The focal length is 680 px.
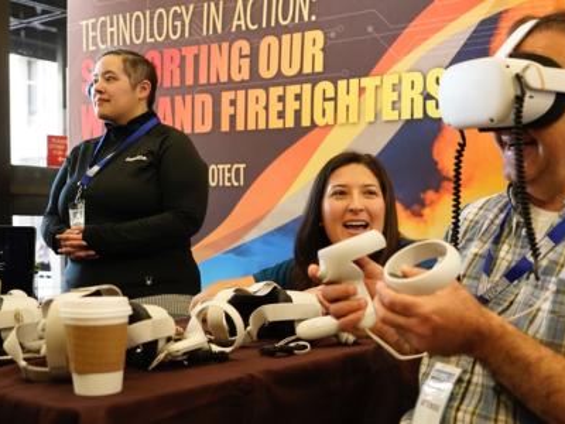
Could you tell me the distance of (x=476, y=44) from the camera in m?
3.69

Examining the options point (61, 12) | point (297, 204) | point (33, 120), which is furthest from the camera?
point (33, 120)

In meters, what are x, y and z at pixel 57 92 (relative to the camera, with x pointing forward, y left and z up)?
(10.98, 3.54, 1.88)

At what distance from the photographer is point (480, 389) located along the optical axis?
3.97 feet

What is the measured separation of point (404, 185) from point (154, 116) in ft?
5.70

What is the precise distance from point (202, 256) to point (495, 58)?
377 cm

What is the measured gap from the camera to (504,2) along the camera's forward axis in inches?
142

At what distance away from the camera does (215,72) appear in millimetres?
4757

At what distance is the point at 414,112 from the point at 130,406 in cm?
312

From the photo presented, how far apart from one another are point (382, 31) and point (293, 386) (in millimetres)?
3067

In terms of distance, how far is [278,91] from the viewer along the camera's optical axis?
4.47 meters

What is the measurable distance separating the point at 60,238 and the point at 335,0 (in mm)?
2505

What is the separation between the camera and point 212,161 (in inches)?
189

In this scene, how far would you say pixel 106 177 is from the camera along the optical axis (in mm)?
2517

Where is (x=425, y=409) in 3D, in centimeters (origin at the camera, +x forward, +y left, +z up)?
(126, -27, -37)

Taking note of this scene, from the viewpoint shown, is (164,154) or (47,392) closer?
(47,392)

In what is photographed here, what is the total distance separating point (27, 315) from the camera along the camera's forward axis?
147 cm

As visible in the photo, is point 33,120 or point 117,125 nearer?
point 117,125

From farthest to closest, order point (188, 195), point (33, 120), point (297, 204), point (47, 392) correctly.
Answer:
point (33, 120) > point (297, 204) > point (188, 195) > point (47, 392)

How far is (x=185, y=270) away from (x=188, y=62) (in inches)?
106

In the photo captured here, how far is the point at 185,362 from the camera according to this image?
1330 mm

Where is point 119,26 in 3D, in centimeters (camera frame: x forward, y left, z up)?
(522, 123, 140)

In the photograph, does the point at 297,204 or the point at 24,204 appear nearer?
the point at 297,204
